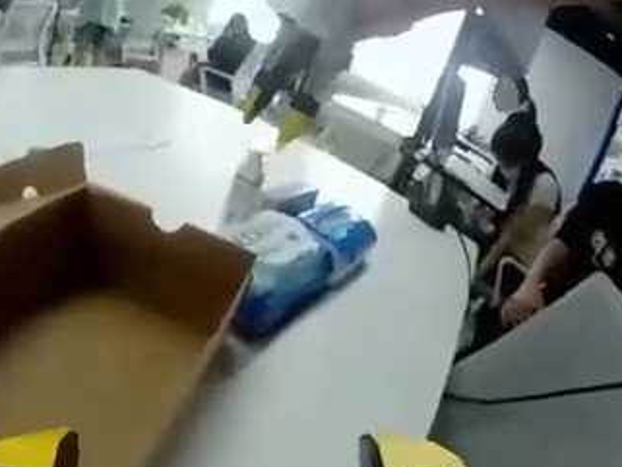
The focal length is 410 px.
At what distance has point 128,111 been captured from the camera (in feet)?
2.597

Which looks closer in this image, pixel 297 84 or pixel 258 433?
pixel 258 433

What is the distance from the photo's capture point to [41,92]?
2.388 ft

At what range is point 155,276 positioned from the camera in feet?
1.027

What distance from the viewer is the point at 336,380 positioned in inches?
13.90

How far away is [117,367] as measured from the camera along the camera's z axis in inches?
10.13

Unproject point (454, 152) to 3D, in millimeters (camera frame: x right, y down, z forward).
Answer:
(456, -252, 1216)

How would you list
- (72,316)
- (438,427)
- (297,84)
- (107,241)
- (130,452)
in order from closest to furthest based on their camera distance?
(130,452) → (72,316) → (107,241) → (438,427) → (297,84)

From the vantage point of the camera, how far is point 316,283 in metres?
0.427

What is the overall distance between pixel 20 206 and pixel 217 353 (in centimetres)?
21.5

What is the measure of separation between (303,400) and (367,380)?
3.20 inches

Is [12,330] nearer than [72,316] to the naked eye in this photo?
Yes

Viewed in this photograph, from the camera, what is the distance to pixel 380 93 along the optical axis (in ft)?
15.792

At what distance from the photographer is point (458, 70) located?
1.204 meters

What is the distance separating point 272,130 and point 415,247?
537mm

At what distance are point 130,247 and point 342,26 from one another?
0.922 ft

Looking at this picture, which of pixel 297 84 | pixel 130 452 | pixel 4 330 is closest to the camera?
pixel 130 452

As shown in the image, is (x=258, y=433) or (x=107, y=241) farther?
(x=107, y=241)

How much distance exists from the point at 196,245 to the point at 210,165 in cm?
40.9

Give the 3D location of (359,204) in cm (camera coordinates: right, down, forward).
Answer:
(9.7, -5.7, 81.0)

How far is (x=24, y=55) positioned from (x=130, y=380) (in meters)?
2.962

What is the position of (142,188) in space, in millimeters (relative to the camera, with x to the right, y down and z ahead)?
(-221, -62, 510)

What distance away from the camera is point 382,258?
0.633 metres
